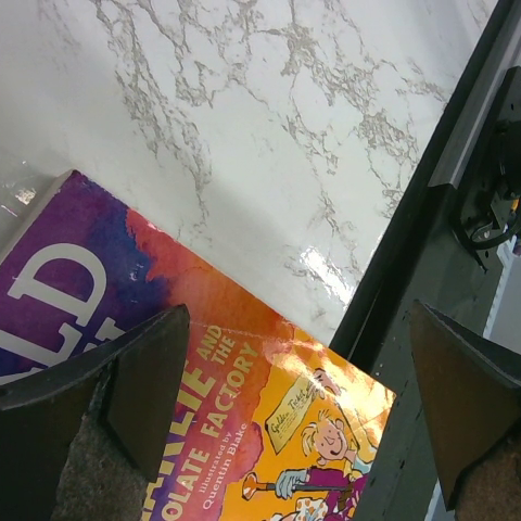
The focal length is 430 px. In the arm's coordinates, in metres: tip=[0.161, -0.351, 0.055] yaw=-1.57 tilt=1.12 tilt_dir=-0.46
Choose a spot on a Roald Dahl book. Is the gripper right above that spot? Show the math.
Roald Dahl book: at (276, 431)
Where the gripper would land: (258, 312)
Gap right in the image ~ 0.015 m
Gap up in the image ~ -0.051 m
Image right, in the arm's axes = (cos(yaw), sin(yaw)) = (cos(-1.57), sin(-1.57)) = (0.001, -1.000)
Image up, in the arm's axes = (-sin(yaw), cos(yaw)) = (1.000, 0.001)
Move = gap right * image right + gap up * image up = 0.015 * (0.001, -1.000) + (-0.051) * (1.000, 0.001) = (-0.051, -0.015) m
Target = tip + move = (0.161, -0.351) + (-0.051, -0.015) = (0.110, -0.366) m
Distance to move = sqrt((-0.051)**2 + (-0.015)**2) = 0.053 m
Lined up (within 0.02 m)? 0.053 >= 0.02, so no
